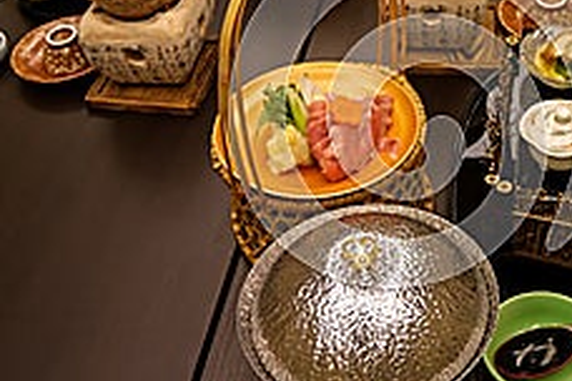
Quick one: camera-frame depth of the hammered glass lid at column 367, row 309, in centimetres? 122.4 cm
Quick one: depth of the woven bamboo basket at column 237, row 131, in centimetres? 137.5 cm
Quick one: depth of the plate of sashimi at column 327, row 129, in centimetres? 137.8 cm
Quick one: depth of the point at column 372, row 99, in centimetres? 142.8 cm
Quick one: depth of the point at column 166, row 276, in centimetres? 141.9 cm
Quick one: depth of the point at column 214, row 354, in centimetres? 134.6 cm
